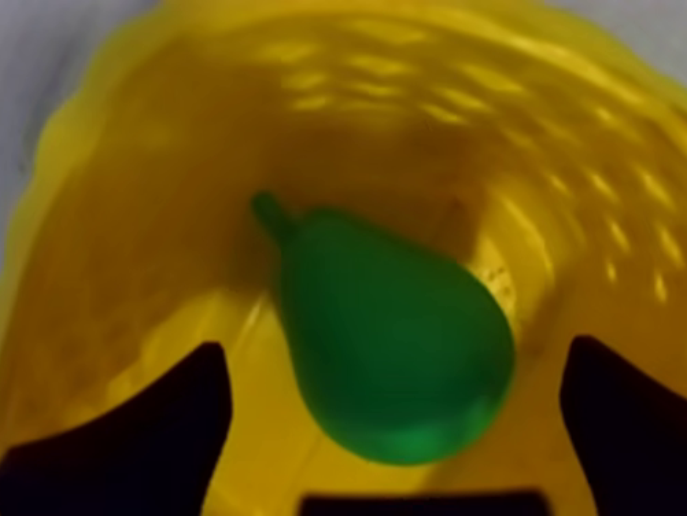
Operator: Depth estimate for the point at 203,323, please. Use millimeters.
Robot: 179 mm
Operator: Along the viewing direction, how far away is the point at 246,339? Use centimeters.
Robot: 18.8 cm
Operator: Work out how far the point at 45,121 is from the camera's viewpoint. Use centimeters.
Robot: 17.4 cm
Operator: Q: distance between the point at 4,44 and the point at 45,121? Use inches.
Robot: 1.6 in
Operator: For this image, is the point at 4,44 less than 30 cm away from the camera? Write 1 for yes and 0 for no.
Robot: 1
